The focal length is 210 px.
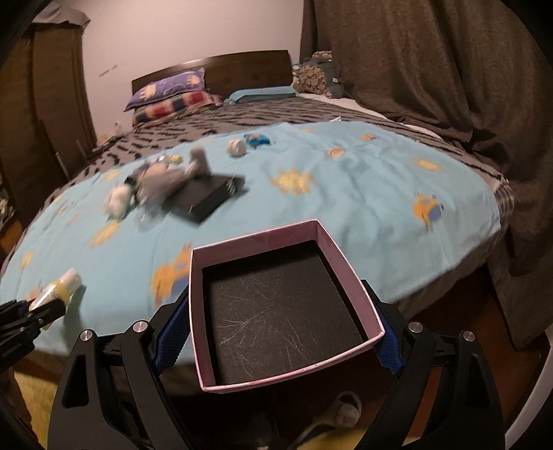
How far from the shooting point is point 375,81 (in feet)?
2.94

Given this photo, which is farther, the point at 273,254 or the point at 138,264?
the point at 138,264

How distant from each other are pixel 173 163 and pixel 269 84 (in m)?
1.67

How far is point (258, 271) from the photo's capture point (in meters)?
0.12

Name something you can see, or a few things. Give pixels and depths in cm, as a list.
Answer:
- small white ball (237,147): 37.9 cm
- open pink box (286,311): 9.8 cm

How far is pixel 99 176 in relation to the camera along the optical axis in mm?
492

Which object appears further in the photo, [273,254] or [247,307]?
[273,254]

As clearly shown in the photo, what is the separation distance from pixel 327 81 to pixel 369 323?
175.6 centimetres

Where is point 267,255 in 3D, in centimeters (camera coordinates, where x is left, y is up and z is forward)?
(0.5, -1.6, 12.4)

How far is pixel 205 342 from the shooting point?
0.08 metres

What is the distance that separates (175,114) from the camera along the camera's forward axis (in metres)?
1.25

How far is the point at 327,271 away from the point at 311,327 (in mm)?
34

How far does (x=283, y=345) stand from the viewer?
0.09 m

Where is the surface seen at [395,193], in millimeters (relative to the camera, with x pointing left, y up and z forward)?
(-154, 44, 240)

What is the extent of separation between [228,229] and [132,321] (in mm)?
134

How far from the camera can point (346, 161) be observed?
0.31 meters

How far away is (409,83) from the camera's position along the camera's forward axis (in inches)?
27.00
